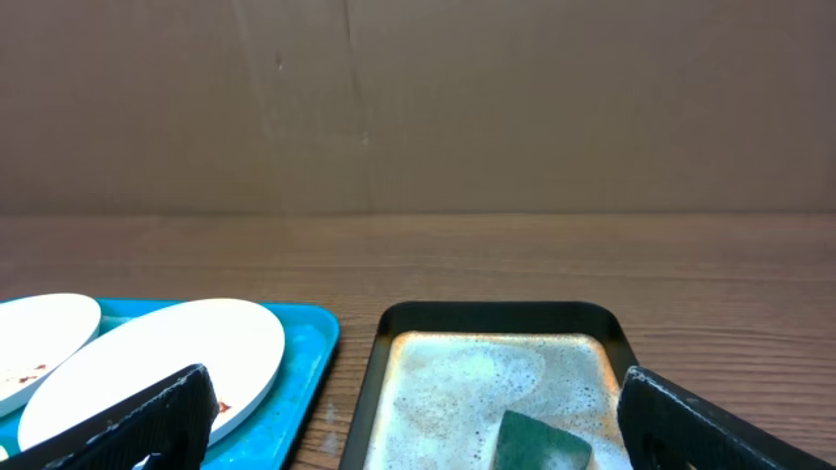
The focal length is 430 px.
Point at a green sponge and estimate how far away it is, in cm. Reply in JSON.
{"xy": [536, 445], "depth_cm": 24.2}
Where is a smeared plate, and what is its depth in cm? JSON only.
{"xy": [222, 333], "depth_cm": 39.3}
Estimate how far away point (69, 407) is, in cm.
31.8
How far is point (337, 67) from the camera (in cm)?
56.3
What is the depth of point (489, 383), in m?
0.314
